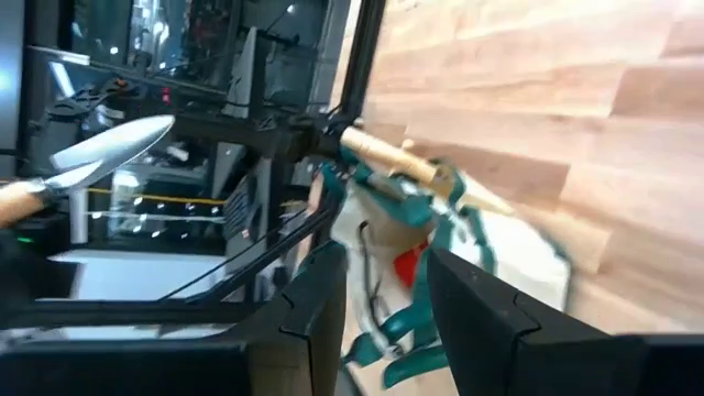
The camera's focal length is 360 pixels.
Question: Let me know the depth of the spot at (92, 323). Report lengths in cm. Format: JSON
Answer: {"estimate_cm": 59.2}

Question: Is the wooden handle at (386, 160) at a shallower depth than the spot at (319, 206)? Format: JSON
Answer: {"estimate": true}

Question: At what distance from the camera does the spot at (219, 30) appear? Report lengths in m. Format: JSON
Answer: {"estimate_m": 3.710}

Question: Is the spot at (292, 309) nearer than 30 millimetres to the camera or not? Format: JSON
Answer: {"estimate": false}

